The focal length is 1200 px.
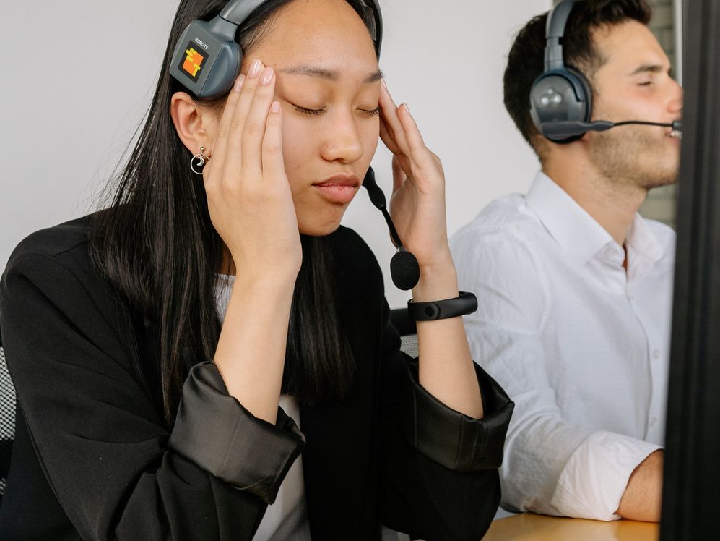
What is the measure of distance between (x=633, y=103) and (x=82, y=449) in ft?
3.90

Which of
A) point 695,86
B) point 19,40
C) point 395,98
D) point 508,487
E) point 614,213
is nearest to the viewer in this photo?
point 695,86

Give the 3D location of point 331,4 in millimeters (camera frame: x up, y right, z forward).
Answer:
(272, -30, 1213)

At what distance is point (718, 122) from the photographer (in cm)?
47

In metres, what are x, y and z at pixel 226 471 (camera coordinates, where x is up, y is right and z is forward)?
(-0.17, -0.11, 1.00)

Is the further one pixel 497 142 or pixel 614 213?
pixel 497 142

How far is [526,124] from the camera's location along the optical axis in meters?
2.13

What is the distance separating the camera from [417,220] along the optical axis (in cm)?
133

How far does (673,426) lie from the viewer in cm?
49

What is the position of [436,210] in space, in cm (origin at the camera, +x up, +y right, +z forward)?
(7, 8, 133)

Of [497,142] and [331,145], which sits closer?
[331,145]

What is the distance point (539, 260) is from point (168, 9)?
143 cm

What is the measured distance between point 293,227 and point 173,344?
181 millimetres

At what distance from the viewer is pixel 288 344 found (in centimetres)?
129

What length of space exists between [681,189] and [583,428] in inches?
37.7

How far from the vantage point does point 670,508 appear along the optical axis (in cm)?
50

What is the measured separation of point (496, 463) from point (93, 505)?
434 mm

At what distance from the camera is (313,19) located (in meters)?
1.19

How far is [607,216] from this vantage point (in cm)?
192

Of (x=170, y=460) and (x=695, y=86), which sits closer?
(x=695, y=86)

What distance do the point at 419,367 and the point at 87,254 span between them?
368mm

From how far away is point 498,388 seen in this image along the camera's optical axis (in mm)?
1303

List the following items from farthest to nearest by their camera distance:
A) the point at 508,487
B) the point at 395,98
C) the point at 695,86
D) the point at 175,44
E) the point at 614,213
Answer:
the point at 395,98 → the point at 614,213 → the point at 508,487 → the point at 175,44 → the point at 695,86
